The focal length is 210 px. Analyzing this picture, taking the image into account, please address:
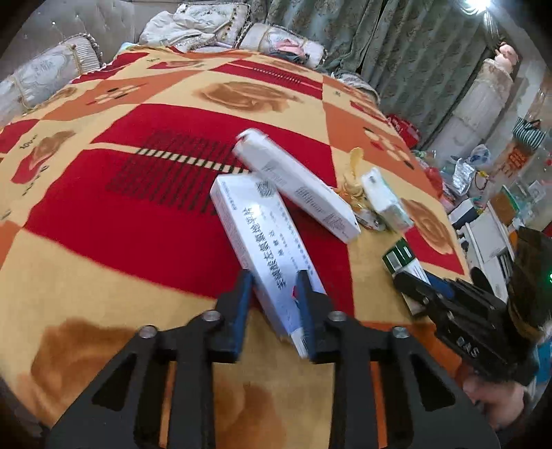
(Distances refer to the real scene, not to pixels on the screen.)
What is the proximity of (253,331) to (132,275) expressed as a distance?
90 millimetres

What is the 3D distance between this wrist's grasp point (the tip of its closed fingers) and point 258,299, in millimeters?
15

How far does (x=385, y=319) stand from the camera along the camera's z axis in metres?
0.16

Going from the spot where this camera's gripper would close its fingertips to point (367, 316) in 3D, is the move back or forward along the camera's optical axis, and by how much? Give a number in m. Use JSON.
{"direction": "forward", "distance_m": 0.026}

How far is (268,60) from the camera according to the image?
2.220 ft

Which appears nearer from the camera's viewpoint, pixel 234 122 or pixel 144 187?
pixel 144 187

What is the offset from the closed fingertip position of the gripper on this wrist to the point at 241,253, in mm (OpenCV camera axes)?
(-20, -17, 5)

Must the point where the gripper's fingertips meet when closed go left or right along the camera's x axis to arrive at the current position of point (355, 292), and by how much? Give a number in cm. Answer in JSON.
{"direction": "right", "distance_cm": 7.1}

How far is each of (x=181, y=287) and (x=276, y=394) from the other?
9.4cm

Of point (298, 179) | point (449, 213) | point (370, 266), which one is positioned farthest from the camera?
point (449, 213)

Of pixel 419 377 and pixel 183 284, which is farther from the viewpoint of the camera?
pixel 183 284

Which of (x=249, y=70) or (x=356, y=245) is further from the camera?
(x=249, y=70)

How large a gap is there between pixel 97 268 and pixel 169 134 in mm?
176

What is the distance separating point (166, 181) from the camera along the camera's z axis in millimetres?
175

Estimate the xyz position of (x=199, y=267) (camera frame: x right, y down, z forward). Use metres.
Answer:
(-0.051, 0.029, 0.141)

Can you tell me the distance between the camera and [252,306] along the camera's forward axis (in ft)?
0.45

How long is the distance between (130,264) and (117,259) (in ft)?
0.04

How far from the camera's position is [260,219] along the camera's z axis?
5.63 inches

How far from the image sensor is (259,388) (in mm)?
104

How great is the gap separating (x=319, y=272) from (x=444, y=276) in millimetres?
212

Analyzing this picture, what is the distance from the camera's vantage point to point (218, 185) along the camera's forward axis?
0.463 feet

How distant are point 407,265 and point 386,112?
2280 millimetres

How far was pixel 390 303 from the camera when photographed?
0.559 feet

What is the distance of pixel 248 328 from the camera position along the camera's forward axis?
12.6 centimetres

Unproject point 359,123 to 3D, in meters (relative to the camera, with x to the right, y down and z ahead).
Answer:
(0.214, -0.252, 0.451)

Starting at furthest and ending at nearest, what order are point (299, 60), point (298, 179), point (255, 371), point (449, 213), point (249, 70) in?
point (449, 213)
point (299, 60)
point (249, 70)
point (298, 179)
point (255, 371)

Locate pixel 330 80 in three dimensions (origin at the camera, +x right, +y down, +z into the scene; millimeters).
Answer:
(257, -644, 759)
